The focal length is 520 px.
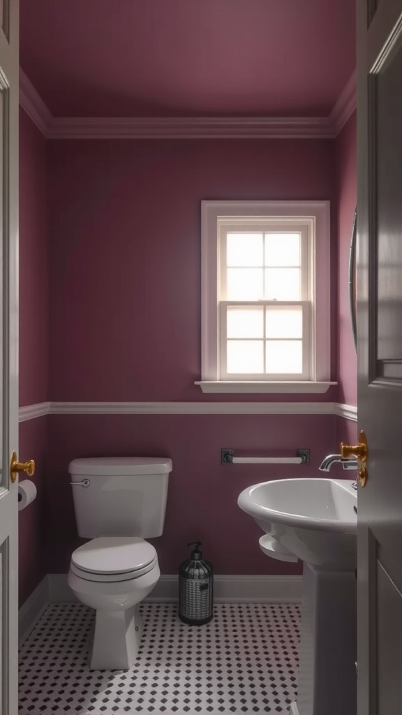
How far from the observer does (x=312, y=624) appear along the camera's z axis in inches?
63.9

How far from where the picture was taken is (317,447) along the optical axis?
2783mm

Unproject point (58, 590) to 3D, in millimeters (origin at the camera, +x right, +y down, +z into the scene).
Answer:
(-772, 1260, 2789)

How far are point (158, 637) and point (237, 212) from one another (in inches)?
85.3

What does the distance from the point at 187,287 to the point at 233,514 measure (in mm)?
1250

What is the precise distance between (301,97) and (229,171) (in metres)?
0.50

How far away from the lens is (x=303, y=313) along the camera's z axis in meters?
2.83

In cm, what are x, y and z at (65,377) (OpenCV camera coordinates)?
(-73, 11, 280)

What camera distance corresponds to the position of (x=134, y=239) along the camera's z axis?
2785 millimetres

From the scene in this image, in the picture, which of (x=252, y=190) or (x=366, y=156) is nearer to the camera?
(x=366, y=156)

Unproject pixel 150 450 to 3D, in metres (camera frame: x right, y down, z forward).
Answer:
(-0.27, 0.50, 2.78)

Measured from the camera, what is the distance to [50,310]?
279 centimetres

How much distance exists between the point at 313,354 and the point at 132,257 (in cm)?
111

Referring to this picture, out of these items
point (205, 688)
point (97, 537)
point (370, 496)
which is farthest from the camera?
point (97, 537)

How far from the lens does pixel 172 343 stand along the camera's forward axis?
2.79m

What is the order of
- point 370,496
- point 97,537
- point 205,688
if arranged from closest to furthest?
point 370,496 < point 205,688 < point 97,537

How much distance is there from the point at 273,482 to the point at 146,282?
1372 millimetres

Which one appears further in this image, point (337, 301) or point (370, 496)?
point (337, 301)

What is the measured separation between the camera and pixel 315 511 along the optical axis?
6.10ft

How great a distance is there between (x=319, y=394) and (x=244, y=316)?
1.92ft

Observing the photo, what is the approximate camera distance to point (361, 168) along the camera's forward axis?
1093 mm

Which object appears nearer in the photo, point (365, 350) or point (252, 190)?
point (365, 350)

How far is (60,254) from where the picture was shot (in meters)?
2.80
